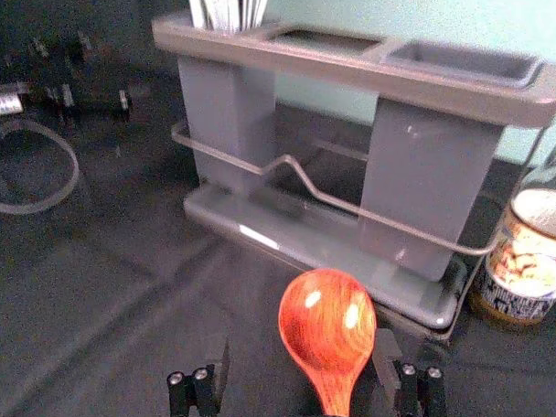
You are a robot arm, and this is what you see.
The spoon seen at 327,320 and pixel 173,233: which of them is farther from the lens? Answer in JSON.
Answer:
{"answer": "pixel 173,233"}
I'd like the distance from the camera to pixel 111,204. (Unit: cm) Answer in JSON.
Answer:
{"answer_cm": 35.1}
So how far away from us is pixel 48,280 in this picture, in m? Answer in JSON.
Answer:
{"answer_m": 0.276}
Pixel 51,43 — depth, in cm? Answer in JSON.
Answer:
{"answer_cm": 32.3}
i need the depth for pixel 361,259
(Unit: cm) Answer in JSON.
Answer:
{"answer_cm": 27.3}
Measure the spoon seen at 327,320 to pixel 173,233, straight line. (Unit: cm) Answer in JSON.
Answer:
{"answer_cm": 16.4}
